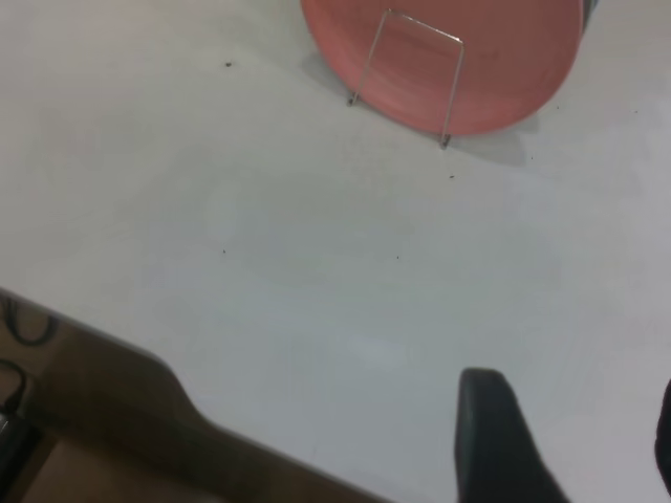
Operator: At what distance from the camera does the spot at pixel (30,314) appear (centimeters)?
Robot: 43.3 cm
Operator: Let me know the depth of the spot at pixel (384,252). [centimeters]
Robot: 46.8 cm
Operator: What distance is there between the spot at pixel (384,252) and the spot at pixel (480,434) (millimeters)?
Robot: 370 mm
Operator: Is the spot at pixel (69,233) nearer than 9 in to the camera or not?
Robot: Nope
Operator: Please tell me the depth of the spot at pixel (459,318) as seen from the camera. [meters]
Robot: 0.450 m
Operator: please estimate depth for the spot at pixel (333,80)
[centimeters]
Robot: 53.4 cm
